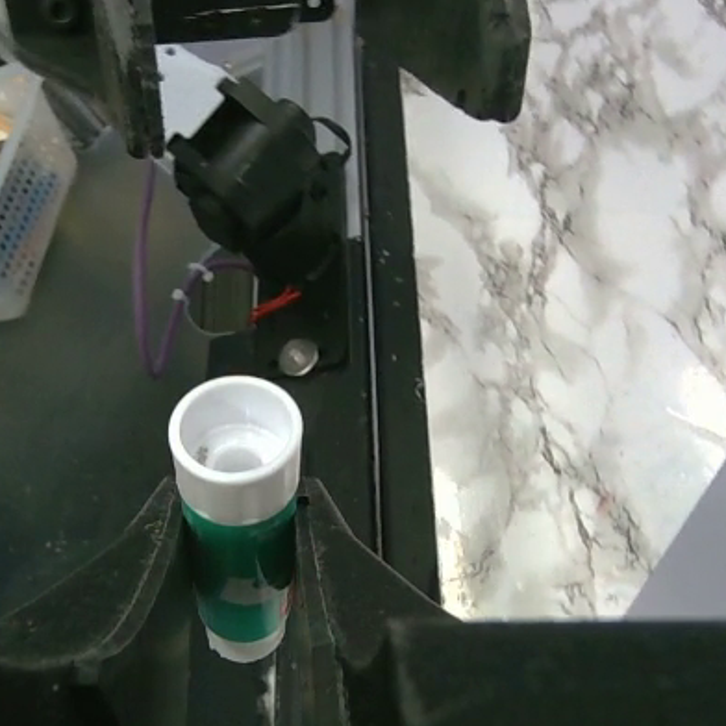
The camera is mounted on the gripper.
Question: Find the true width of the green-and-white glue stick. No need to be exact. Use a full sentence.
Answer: A grasp on the green-and-white glue stick requires a jaw opening of about 17 millimetres.

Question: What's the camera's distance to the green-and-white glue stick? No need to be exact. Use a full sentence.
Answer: Along the camera's viewing axis, the green-and-white glue stick is 111 millimetres out.

